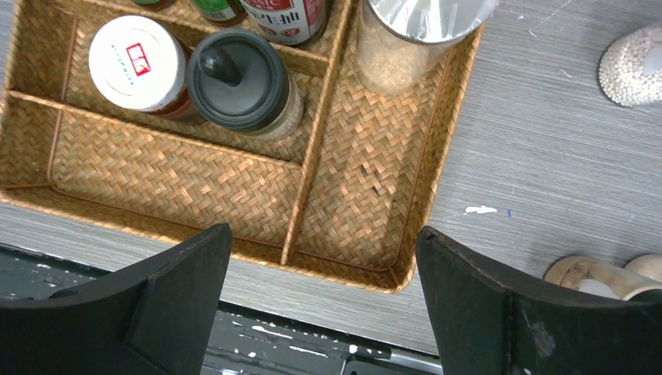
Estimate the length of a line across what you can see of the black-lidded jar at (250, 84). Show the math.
Real span: about 5.9 cm
Endpoints: (202, 114), (283, 64)
Apparent span = sqrt((283 - 202)^2 + (114 - 64)^2) = 95 px
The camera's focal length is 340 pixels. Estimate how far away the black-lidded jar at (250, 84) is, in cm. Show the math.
Depth = focal length * real span / apparent span = 340 * 5.9 / 95 = 21.1 cm
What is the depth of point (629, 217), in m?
0.315
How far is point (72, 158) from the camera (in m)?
0.327
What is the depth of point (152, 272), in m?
0.090
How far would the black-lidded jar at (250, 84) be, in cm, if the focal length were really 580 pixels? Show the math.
Depth = focal length * real span / apparent span = 580 * 5.9 / 95 = 36.0 cm
